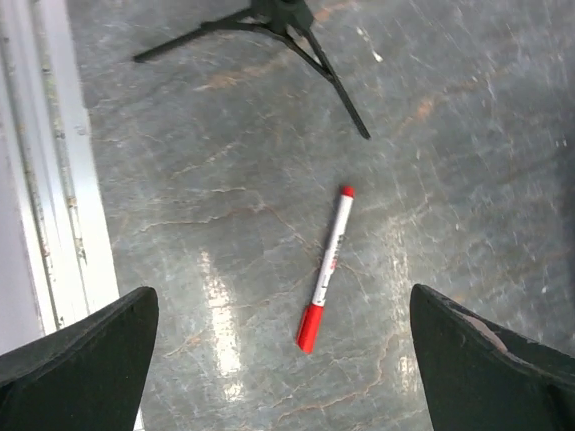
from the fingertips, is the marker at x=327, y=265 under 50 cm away yes
